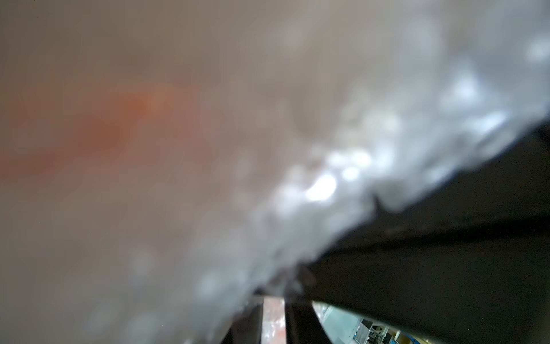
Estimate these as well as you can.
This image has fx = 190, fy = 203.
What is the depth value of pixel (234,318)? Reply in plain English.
The distance from the camera to pixel (234,318) is 6.8 cm.
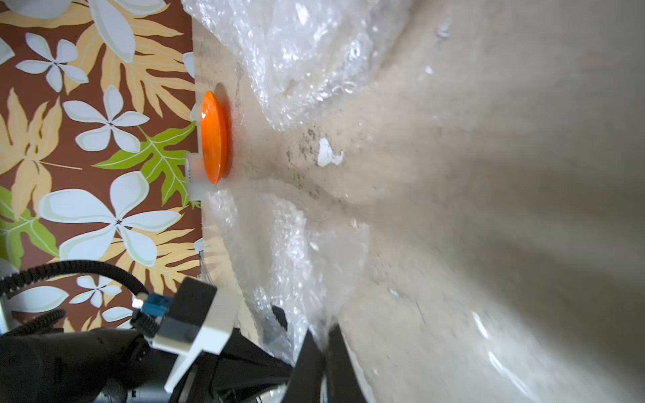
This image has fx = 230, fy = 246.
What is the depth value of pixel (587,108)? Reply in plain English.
The distance from the camera to pixel (587,108) is 7.1 cm.
